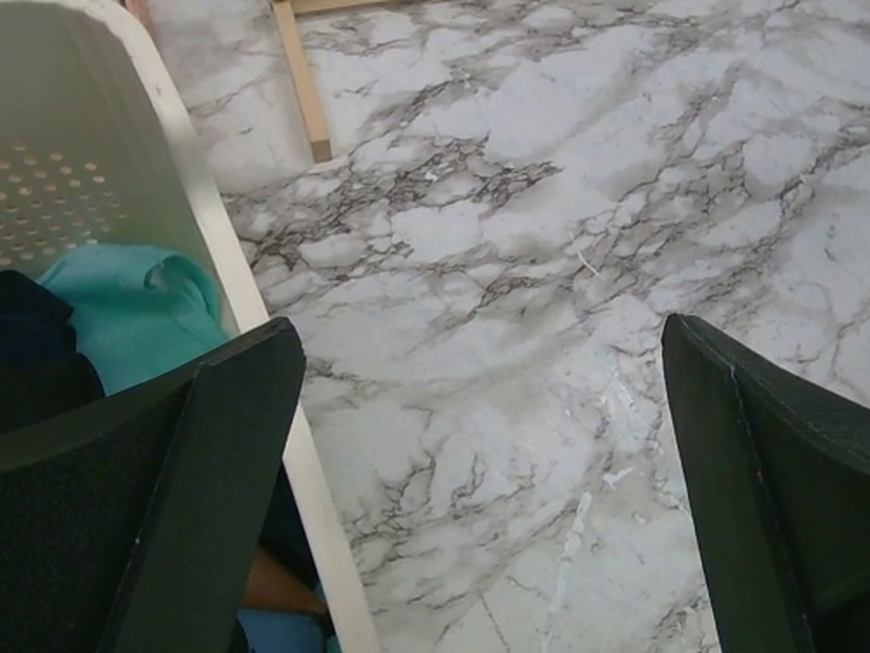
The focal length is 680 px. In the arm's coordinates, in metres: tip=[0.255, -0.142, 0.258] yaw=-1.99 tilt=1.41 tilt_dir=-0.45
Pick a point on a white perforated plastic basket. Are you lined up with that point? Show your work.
White perforated plastic basket: at (58, 153)
Spot straight below the gripper: (425, 514)
Offset right in the image ≈ -0.176 m
Offset up in the image ≈ 0.131 m
Image right, in the arm's axes = (cos(yaw), sin(yaw)) = (cos(-1.99), sin(-1.99)) = (-0.407, -0.913)
Image up, in the arm's axes = (-sin(yaw), cos(yaw)) = (0.913, -0.407)
Move = offset right · image right + offset up · image up = -0.176 · (-0.407, -0.913) + 0.131 · (0.913, -0.407) = (0.191, 0.107) m
Target = tip + move = (0.255, -0.142) + (0.191, 0.107) = (0.446, -0.035) m
Length of the move = √(0.191² + 0.107²) = 0.219 m
Lined up (within 0.02 m)? 0.219 ≥ 0.02, so no
